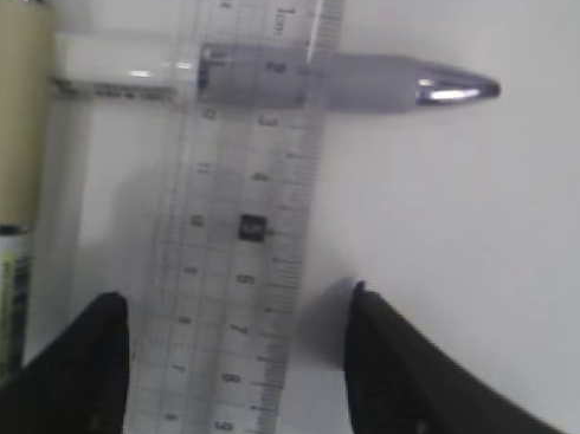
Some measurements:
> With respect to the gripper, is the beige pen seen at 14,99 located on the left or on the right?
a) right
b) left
b) left
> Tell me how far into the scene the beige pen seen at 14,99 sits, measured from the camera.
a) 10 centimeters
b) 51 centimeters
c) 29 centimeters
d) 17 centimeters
a) 10 centimeters
